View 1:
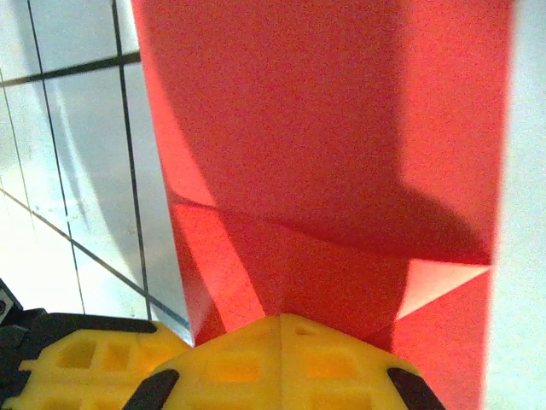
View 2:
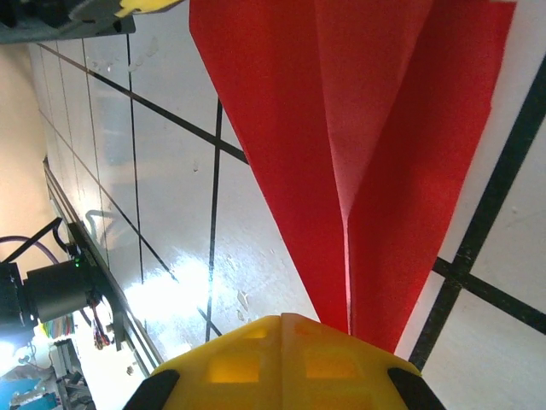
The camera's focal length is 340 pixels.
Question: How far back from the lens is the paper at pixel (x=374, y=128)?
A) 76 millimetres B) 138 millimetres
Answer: A

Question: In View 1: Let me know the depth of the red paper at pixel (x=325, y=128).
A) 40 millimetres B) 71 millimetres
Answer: B

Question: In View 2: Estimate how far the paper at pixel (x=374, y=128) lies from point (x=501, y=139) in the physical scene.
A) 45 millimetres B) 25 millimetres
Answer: B

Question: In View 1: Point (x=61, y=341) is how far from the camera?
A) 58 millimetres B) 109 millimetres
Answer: B

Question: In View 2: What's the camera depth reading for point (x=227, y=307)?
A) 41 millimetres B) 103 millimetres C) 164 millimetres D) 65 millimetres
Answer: C

